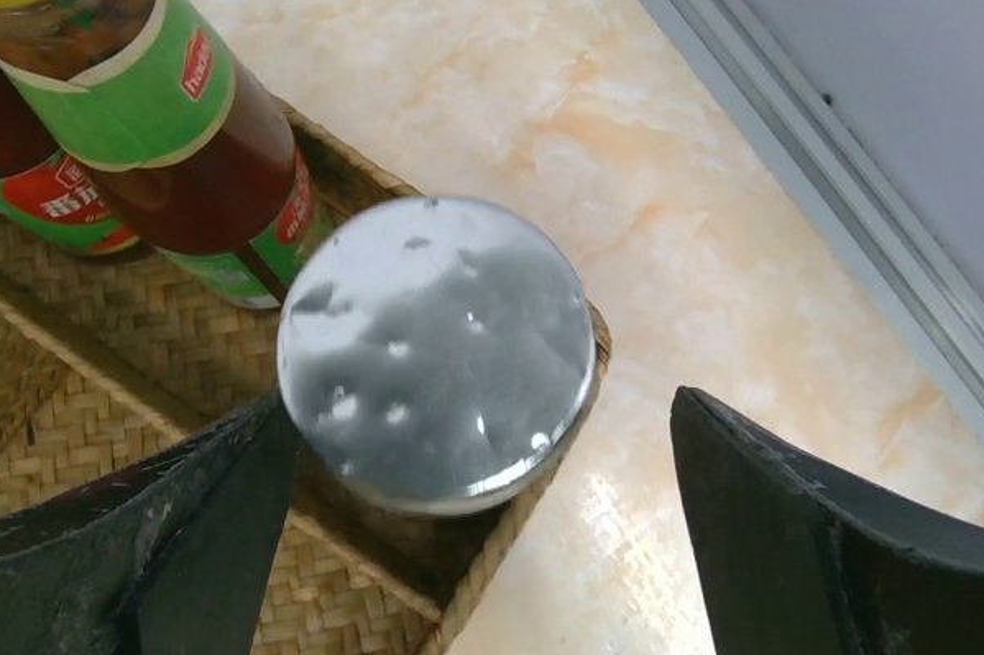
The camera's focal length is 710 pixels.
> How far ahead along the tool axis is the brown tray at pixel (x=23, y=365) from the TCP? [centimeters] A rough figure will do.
approximately 6 cm
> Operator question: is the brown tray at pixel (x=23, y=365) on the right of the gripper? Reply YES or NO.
NO
